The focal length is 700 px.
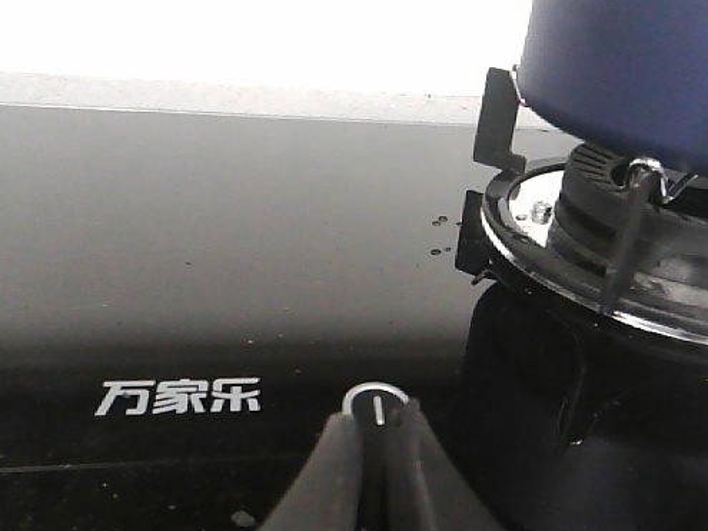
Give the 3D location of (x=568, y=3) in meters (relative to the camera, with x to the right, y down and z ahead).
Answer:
(0.077, -0.093, 0.251)

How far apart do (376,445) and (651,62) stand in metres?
0.18

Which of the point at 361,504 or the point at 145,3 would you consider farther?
the point at 145,3

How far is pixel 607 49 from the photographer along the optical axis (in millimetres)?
239

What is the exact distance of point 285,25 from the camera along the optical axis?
1.702 feet

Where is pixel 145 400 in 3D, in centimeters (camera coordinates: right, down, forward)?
(-6.4, 4.1, 21.8)

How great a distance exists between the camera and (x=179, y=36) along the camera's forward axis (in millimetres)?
515

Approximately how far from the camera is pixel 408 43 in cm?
53.4

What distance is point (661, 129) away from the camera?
232 mm

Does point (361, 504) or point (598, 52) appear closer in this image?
point (361, 504)

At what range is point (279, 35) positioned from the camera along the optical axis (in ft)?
1.71

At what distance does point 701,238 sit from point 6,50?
18.53 inches

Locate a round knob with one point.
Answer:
(375, 398)

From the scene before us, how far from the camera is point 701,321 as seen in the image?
0.821ft

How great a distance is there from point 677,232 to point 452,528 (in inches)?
8.90

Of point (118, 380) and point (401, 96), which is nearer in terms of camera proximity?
point (118, 380)

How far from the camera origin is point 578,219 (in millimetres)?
290

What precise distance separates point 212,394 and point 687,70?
18.2 cm
